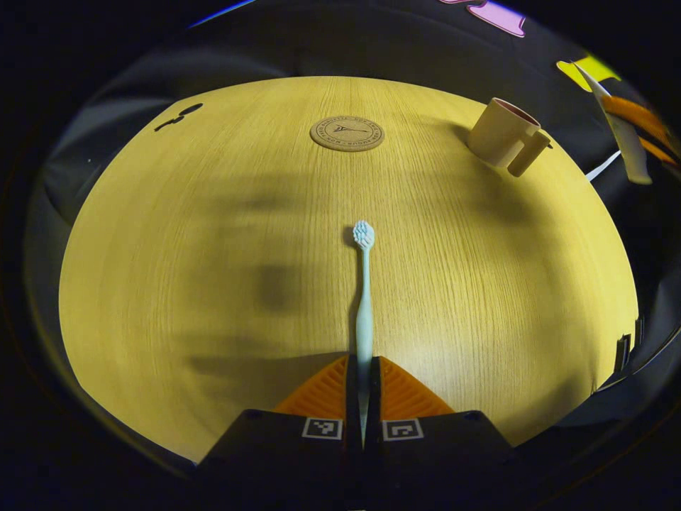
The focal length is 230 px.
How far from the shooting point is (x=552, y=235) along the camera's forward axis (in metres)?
0.19

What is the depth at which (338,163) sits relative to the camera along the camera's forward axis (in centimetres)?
21.3

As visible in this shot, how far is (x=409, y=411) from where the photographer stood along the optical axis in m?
0.07

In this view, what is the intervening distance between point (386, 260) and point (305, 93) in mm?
352

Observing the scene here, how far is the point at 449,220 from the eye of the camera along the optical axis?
0.19 metres

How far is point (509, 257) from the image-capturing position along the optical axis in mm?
176

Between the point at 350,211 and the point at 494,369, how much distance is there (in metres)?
0.20

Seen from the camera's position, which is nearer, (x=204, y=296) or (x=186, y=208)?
(x=204, y=296)

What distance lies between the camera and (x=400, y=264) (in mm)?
169

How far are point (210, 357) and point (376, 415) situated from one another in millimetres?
126

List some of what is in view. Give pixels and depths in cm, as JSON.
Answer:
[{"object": "slim pale-blue plastic toothbrush", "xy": [364, 298], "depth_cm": 15.1}, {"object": "round brown embossed coaster", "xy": [347, 133], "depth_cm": 23.7}]

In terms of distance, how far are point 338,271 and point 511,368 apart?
0.586 ft

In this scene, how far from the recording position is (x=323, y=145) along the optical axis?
225 mm

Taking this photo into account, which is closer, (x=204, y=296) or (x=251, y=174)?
(x=204, y=296)

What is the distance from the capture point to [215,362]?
130 mm

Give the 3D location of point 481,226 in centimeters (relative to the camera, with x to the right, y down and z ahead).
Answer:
(13.6, -3.3, 18.9)

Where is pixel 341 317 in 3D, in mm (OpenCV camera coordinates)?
(0, 48, 151)
